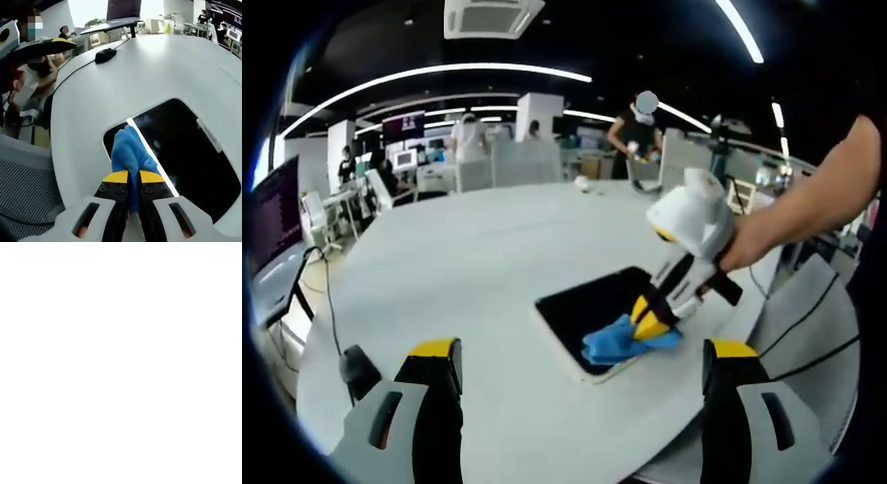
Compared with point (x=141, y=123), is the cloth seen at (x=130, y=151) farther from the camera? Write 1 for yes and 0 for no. 0
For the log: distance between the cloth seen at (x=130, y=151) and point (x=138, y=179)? Around 3.5 centimeters
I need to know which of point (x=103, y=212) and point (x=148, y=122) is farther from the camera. Point (x=148, y=122)
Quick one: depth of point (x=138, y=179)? Around 9.6 centimeters
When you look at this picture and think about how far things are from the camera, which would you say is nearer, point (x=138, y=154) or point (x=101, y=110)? Point (x=138, y=154)
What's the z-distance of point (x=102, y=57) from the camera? Around 31.6 centimeters
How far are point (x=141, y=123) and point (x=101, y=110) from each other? Around 8.2 centimeters
